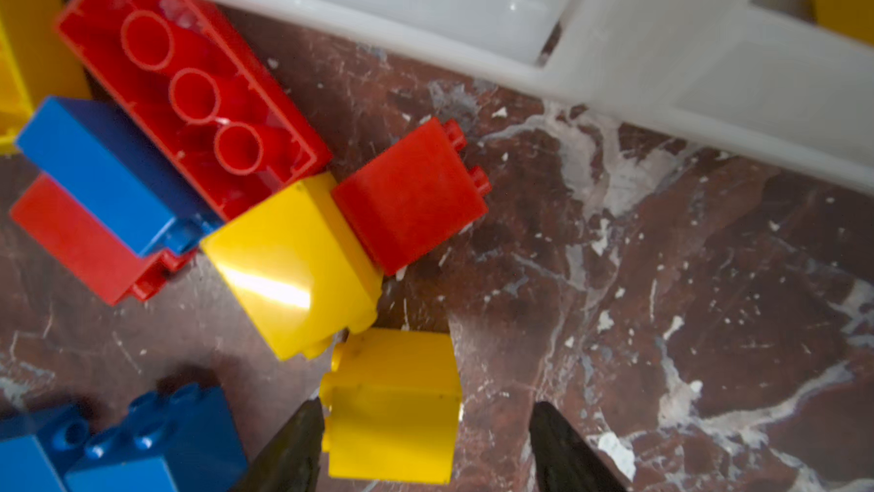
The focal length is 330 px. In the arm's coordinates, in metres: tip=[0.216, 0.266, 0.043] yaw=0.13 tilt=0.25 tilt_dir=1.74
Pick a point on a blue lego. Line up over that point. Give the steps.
Blue lego: pixel (83, 142)
Where the gripper would land: (419, 403)
Offset right in the picture ≈ -0.081 m
Offset up in the picture ≈ 0.071 m
Picture right, in the arm's axes = (cos(yaw), sin(yaw)) = (cos(0.13), sin(0.13)) = (0.992, 0.130)
Picture up, in the arm's axes = (-sin(yaw), cos(yaw)) = (-0.130, 0.992)
Move = offset right * picture right + offset up * picture up = -0.081 * (0.992, 0.130) + 0.071 * (-0.130, 0.992) = (-0.090, 0.060) m
Goal = tip + move = (0.216, 0.266) + (-0.090, 0.060) = (0.126, 0.326) m
Length of the move = sqrt((-0.090)^2 + 0.060^2) = 0.108 m
Lined up before moving (within 0.02 m)? 0.108 >= 0.02, so no
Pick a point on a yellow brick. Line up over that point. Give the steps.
Yellow brick: pixel (302, 277)
Where the gripper would land: (419, 403)
Offset right in the picture ≈ -0.031 m
Offset up in the picture ≈ 0.038 m
Picture right, in the arm's axes = (cos(yaw), sin(yaw)) = (cos(0.13), sin(0.13)) = (0.992, 0.130)
Picture up, in the arm's axes = (-sin(yaw), cos(yaw)) = (-0.130, 0.992)
Move = offset right * picture right + offset up * picture up = -0.031 * (0.992, 0.130) + 0.038 * (-0.130, 0.992) = (-0.036, 0.034) m
Goal = tip + move = (0.216, 0.266) + (-0.036, 0.034) = (0.180, 0.300) m
Length of the move = sqrt((-0.036)^2 + 0.034^2) = 0.050 m
Lined up before moving (within 0.02 m)? 0.050 >= 0.02, so no
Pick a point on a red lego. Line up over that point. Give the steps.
Red lego: pixel (412, 197)
Where the gripper would land: (419, 403)
Offset right in the picture ≈ -0.003 m
Offset up in the picture ≈ 0.057 m
Picture right, in the arm's axes = (cos(yaw), sin(yaw)) = (cos(0.13), sin(0.13)) = (0.992, 0.130)
Picture up, in the arm's axes = (-sin(yaw), cos(yaw)) = (-0.130, 0.992)
Move = offset right * picture right + offset up * picture up = -0.003 * (0.992, 0.130) + 0.057 * (-0.130, 0.992) = (-0.010, 0.056) m
Goal = tip + move = (0.216, 0.266) + (-0.010, 0.056) = (0.206, 0.322) m
Length of the move = sqrt((-0.010)^2 + 0.056^2) = 0.057 m
Lined up before moving (within 0.02 m)? 0.057 >= 0.02, so no
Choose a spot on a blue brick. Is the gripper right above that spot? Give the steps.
Blue brick: pixel (158, 466)
Where the gripper would land: (419, 403)
Offset right in the picture ≈ -0.079 m
Offset up in the picture ≈ -0.019 m
Picture right, in the arm's axes = (cos(yaw), sin(yaw)) = (cos(0.13), sin(0.13)) = (0.992, 0.130)
Picture up, in the arm's axes = (-sin(yaw), cos(yaw)) = (-0.130, 0.992)
Move = offset right * picture right + offset up * picture up = -0.079 * (0.992, 0.130) + (-0.019) * (-0.130, 0.992) = (-0.076, -0.029) m
Goal = tip + move = (0.216, 0.266) + (-0.076, -0.029) = (0.140, 0.237) m
Length of the move = sqrt((-0.076)^2 + (-0.029)^2) = 0.081 m
Lined up (within 0.02 m)? 0.081 >= 0.02, so no
